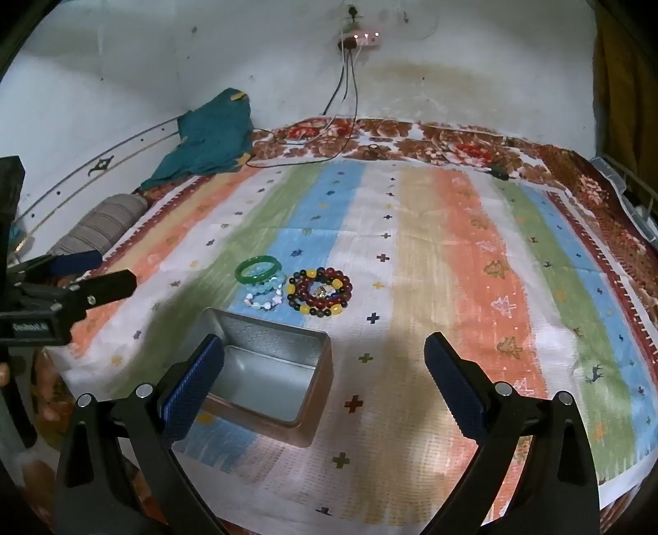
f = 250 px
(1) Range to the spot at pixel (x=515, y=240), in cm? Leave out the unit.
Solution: 39.6
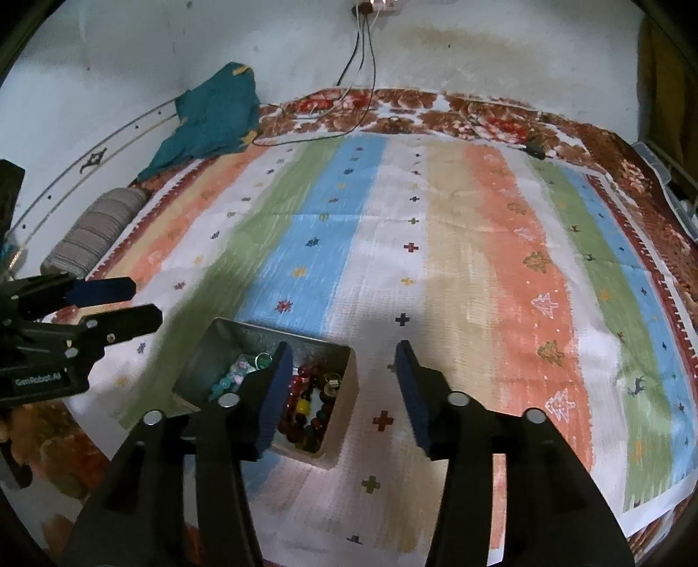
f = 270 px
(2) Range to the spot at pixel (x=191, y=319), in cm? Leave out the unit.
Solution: 31.0
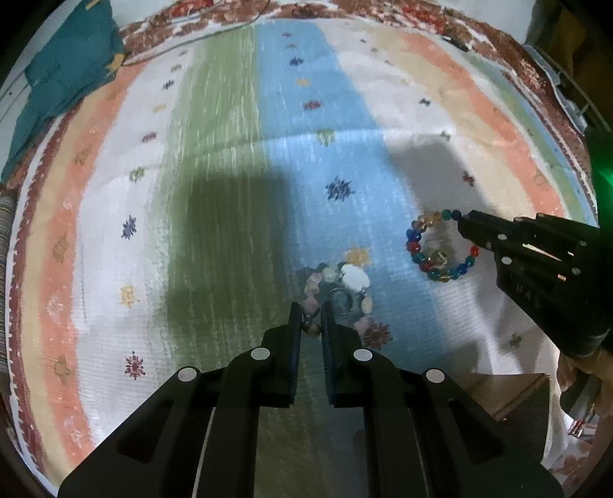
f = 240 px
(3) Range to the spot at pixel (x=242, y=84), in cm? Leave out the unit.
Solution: 22.8
